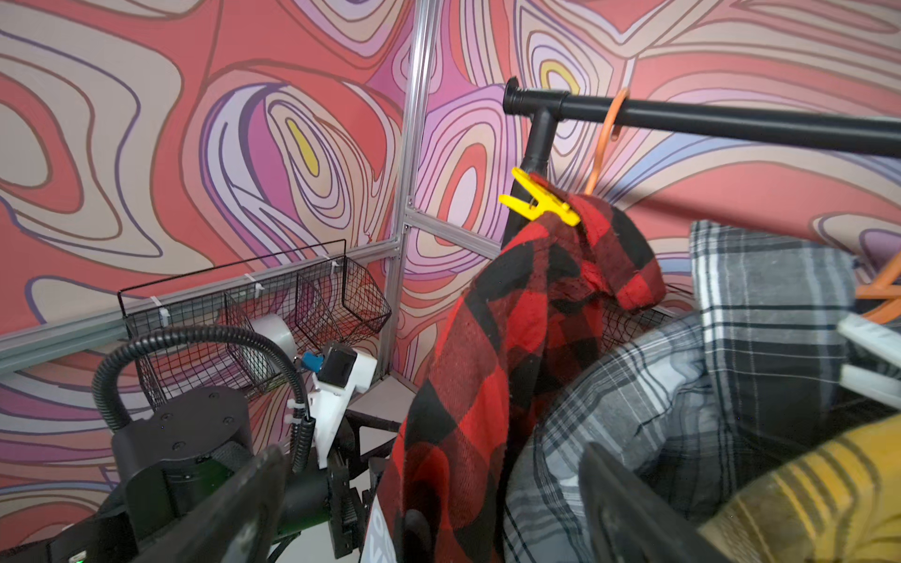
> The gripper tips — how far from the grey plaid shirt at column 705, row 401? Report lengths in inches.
7.6 in
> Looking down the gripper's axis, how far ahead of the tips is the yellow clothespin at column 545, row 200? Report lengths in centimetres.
14.7 cm
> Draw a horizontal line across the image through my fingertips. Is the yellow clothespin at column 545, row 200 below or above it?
above
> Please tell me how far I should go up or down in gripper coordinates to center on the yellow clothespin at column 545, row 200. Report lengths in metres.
0.039 m up
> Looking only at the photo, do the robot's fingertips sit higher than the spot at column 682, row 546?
yes
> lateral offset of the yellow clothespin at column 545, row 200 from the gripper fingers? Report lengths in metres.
0.071 m right
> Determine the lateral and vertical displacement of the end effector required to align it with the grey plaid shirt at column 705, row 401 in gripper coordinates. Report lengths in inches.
6.5 in right, then 2.4 in down
